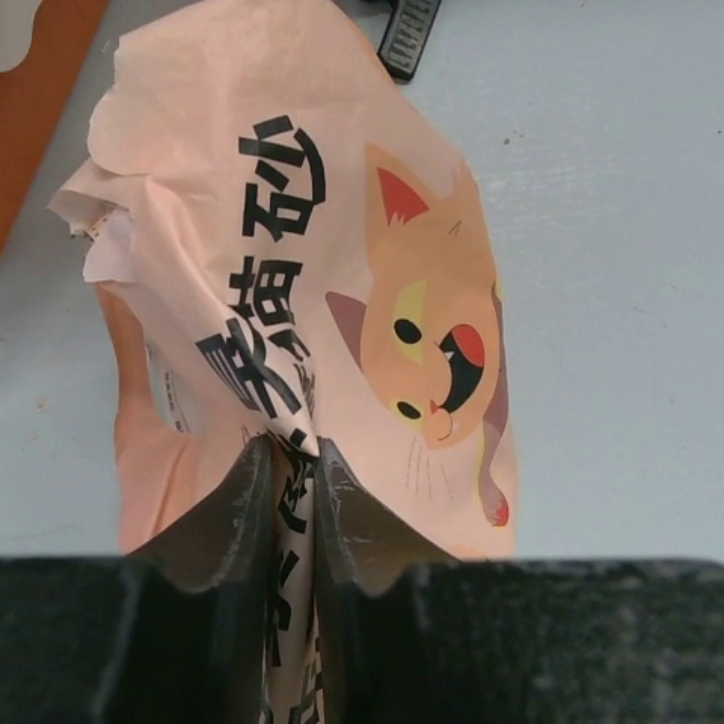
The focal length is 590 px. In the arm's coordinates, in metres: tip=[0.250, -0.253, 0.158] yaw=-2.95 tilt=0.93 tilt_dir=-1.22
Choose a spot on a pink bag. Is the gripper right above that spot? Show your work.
Pink bag: pixel (415, 302)
Where the gripper would land: (360, 410)
Gap right in the image ≈ 0.030 m
Gap up in the image ≈ 0.040 m
Image right, in the arm's axes = (cos(yaw), sin(yaw)) = (cos(-2.95), sin(-2.95)) = (-0.982, -0.190)
Image up, in the arm's axes = (-sin(yaw), cos(yaw)) = (0.190, -0.982)
Move = gap right × image right + gap up × image up = 0.030 × (-0.982, -0.190) + 0.040 × (0.190, -0.982) = (-0.022, -0.045) m
New position = tip + move = (0.250, -0.253) + (-0.022, -0.045) = (0.228, -0.298) m
Length of the move = √((-0.022)² + (-0.045)²) = 0.050 m
Lined up (within 0.02 m)? 0.050 ≥ 0.02, so no
